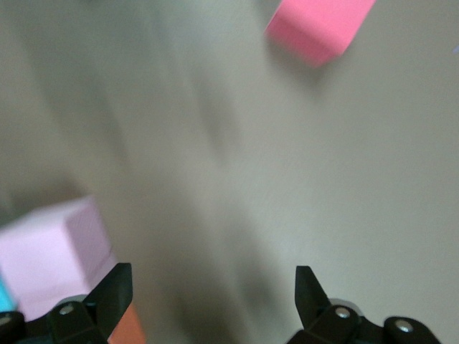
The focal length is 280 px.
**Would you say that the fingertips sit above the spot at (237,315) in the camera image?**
Yes.

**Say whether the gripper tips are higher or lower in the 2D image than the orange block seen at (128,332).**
Higher.

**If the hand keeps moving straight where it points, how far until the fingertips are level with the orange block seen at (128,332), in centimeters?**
11.8 cm.

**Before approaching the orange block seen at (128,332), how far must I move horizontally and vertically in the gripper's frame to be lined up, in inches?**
3.9 in left, 4.6 in down.

